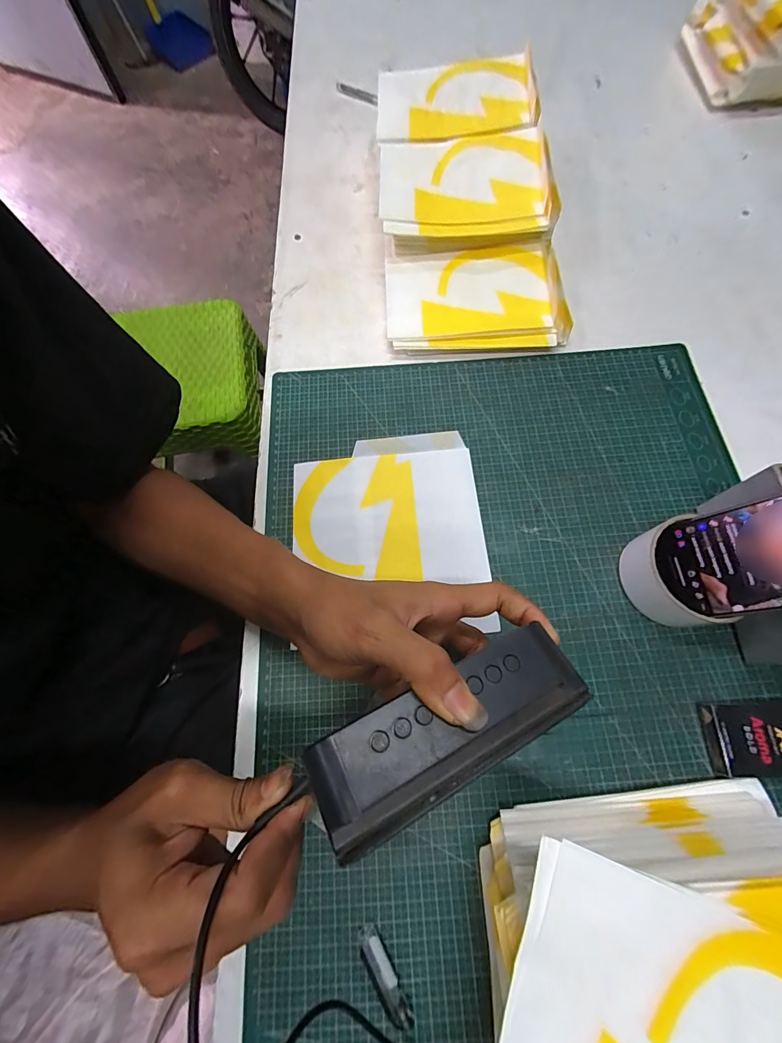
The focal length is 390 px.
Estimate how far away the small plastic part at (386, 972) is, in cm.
25.0
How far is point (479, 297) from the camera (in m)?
0.41
